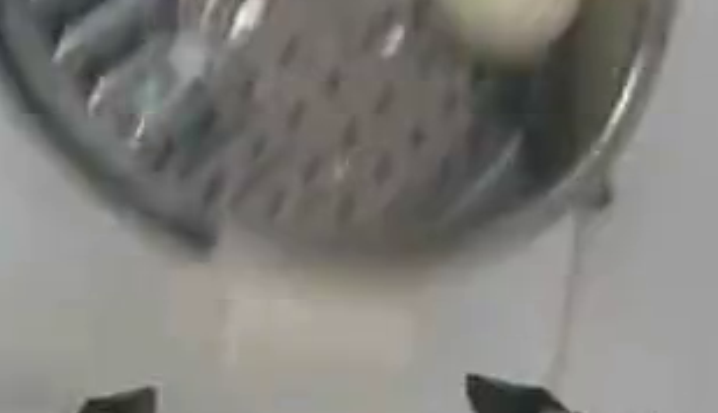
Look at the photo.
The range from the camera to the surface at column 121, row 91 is three hundred millimetres.
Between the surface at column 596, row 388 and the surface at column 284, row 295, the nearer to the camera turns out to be the surface at column 284, row 295.
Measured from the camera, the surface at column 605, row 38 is three hundred fifty-seven millimetres away.
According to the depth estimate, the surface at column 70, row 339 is four hundred nineteen millimetres from the camera.
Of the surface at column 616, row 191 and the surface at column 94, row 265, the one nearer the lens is the surface at column 94, row 265.
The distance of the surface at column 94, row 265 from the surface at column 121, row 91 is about one hundred sixty-four millimetres.
